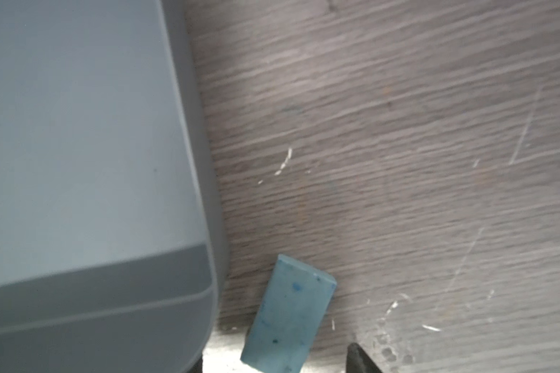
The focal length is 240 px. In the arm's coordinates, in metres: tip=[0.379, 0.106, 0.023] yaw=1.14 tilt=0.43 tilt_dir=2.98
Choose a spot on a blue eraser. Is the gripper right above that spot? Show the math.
Blue eraser: at (289, 317)
Where the gripper would land: (283, 348)
Error right in the picture ≈ 0.002 m
Error up in the picture ≈ 0.012 m
Picture right, in the arm's axes = (cos(yaw), sin(yaw)) = (cos(1.14), sin(1.14)) = (0.418, 0.909)
Picture up, in the arm's axes = (-sin(yaw), cos(yaw)) = (-0.909, 0.418)
Move = error right · picture right + error up · picture up = 0.002 · (0.418, 0.909) + 0.012 · (-0.909, 0.418) = (-0.010, 0.007) m
Goal = tip + move = (0.379, 0.106) + (-0.010, 0.007) = (0.369, 0.113) m
Length of the move = √((-0.010)² + 0.007²) = 0.012 m
Lined up (within 0.02 m)? 0.012 < 0.02, so yes
